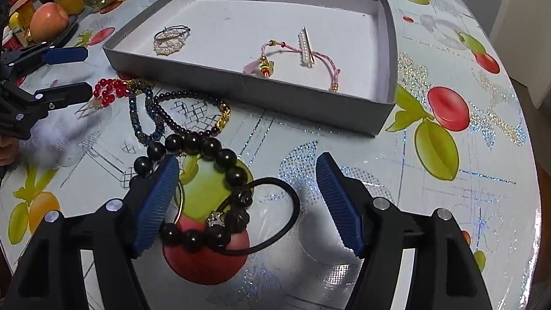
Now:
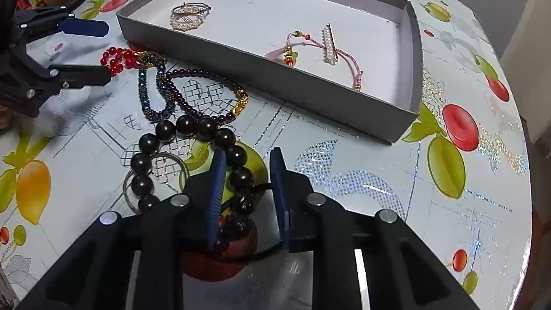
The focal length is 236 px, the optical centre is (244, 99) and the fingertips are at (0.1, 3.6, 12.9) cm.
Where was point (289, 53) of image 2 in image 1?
[264, 63]
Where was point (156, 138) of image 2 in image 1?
[149, 159]
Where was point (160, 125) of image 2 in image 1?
[151, 147]
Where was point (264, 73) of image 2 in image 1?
[243, 87]
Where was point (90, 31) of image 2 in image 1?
[72, 58]
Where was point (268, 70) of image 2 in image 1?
[246, 83]
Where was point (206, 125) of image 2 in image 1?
[192, 140]
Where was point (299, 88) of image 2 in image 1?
[277, 96]
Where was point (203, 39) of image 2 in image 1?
[183, 62]
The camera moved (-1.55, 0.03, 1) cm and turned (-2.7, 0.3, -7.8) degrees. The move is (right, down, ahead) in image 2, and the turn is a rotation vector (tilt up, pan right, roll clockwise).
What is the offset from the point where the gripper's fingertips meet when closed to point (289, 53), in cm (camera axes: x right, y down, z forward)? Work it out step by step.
Same point in image 1: (264, 63)
Lens distortion: small
Without the rotation = (264, 63) rotated by (2.7, -0.3, 7.8) degrees = (268, 55)
Parallax in x = 268 - 289 = -21 px
Pixels from centre = 268 - 244 = 24 px
Depth = (focal length · move right - pixels from centre · move ahead) / parallax = (236 · (-1.55) - 24 · 1) / (-21) = (-365.8 - 24) / (-21) = -389.8 / (-21) = 18.6 cm
Right of the camera = (x - centre x) · depth / focal length = (289 - 244) · 18.6 / 236 = 3.5 cm
Down from the camera = (y - centre y) · depth / focal length = (53 - 99) · 18.6 / 236 = -3.6 cm
Offset = (right, down, depth) - fingertips = (3.5, -3.6, 18.6) - (0.1, 3.6, 12.9) = (3.4, -7.2, 5.7) cm
Would the fingertips close on that exact spot? no
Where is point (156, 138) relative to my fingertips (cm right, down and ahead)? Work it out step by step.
Same point in image 1: (149, 159)
Lens distortion: too large to triangulate
Depth ≈ 14.5 cm
Right of the camera ≈ -5.8 cm
Down from the camera ≈ 2.5 cm
Offset = (right, down, depth) - fingertips = (-5.8, 2.5, 14.5) - (0.1, 3.6, 12.9) = (-5.9, -1.1, 1.6) cm
Would the fingertips close on that exact spot? no
